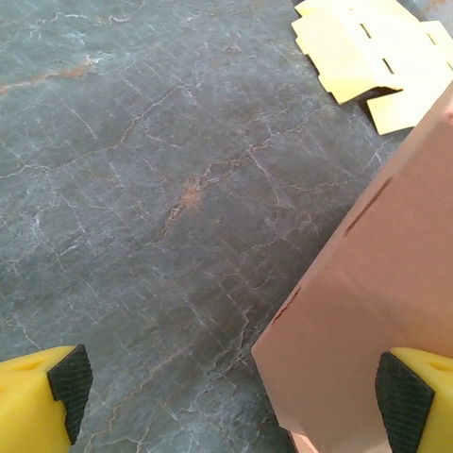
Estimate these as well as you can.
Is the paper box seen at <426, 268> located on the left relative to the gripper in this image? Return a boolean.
False
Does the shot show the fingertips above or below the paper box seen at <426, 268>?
Below
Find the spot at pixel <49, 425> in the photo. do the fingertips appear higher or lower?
Higher
